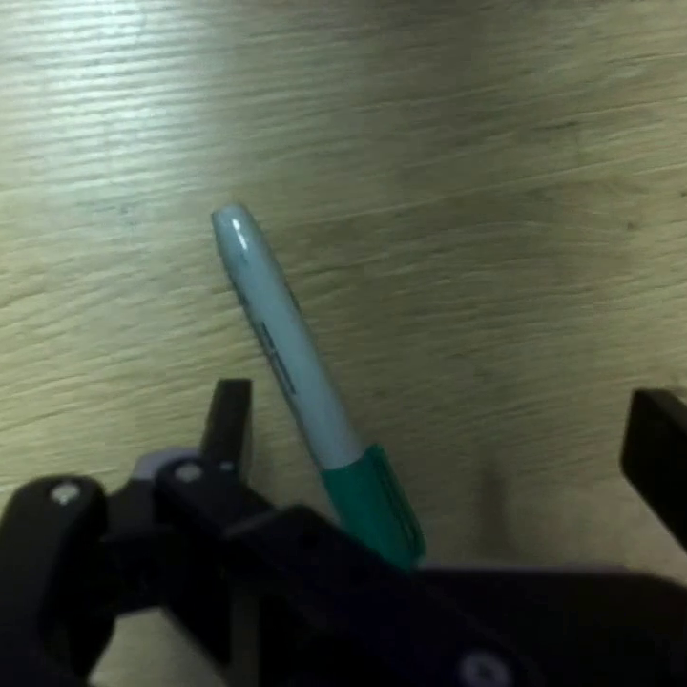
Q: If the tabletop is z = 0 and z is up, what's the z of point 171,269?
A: 0.0 inches.
